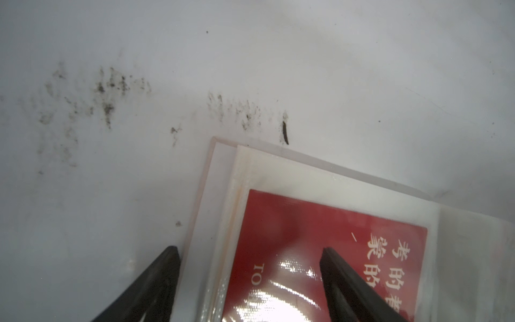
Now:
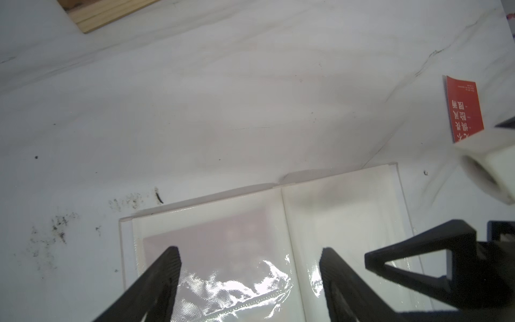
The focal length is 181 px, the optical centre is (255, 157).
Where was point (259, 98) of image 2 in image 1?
[449, 65]
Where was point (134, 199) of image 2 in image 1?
[248, 113]
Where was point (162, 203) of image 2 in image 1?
[287, 144]
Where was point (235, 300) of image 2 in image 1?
out of view
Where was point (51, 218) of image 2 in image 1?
[102, 67]
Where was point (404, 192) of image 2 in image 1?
out of view
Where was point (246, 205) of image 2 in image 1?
[395, 211]
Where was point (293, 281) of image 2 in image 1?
out of view
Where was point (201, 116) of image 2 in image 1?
[378, 43]
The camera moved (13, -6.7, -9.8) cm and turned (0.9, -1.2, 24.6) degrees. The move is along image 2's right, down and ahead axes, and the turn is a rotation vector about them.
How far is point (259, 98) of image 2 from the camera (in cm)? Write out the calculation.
In image 1: (449, 65)
Lens distortion: small, but non-square pixels can throw off triangulation
Depth: about 26.5 cm
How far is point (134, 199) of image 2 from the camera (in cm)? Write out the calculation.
In image 1: (248, 113)
Lens distortion: small
Corrected for the turn = (248, 113) rotated by (-0.9, 1.2, -24.6) degrees = (235, 122)
Shift in x = 235 - 134 = 101 px
Pixels from centre = 235 - 255 = -20 px
Depth = (focal length * move right - pixels from centre * move ahead) / shift = (181 * 13 - (-20) * (-9.8)) / 101 = (2353 - 196) / 101 = 2157 / 101 = 21.4 cm
